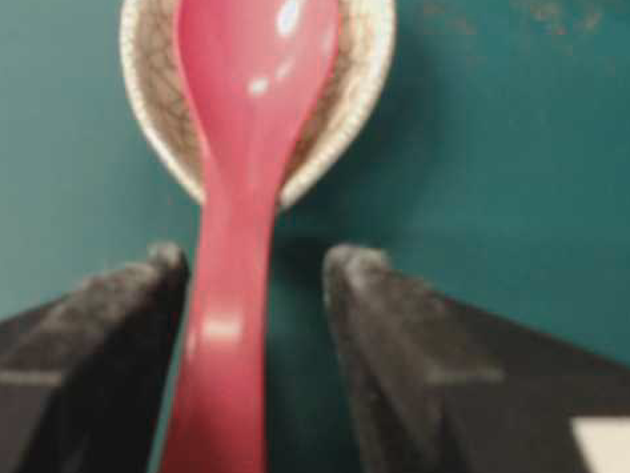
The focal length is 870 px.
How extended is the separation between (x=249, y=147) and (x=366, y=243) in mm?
40

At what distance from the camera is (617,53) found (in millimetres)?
233

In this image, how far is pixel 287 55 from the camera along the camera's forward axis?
0.198 meters

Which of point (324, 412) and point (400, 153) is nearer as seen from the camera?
point (324, 412)

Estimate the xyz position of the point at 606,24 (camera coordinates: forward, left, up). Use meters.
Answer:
(0.238, -0.079, 0.057)

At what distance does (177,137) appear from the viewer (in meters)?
0.194

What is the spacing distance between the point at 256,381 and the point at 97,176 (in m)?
0.090

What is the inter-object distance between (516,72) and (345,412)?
103 mm

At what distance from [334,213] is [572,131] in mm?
65

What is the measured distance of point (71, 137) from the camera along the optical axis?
0.215 meters

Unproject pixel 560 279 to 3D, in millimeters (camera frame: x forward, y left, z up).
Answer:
(201, -56, -10)

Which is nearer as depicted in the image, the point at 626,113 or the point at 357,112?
the point at 357,112

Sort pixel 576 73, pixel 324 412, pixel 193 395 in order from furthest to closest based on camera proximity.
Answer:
pixel 576 73 → pixel 324 412 → pixel 193 395

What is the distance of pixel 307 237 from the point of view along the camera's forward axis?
0.203 meters

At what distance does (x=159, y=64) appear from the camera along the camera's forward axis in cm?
20.4

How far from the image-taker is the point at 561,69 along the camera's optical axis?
0.755 ft

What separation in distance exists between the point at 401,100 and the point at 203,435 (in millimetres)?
107

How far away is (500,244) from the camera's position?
0.671 feet

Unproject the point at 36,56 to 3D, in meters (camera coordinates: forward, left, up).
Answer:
(0.227, 0.074, 0.048)

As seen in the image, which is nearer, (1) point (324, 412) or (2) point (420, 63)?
(1) point (324, 412)

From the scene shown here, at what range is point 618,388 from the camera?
89 millimetres

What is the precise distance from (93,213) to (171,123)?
29mm

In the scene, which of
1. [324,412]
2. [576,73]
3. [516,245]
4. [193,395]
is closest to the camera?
[193,395]
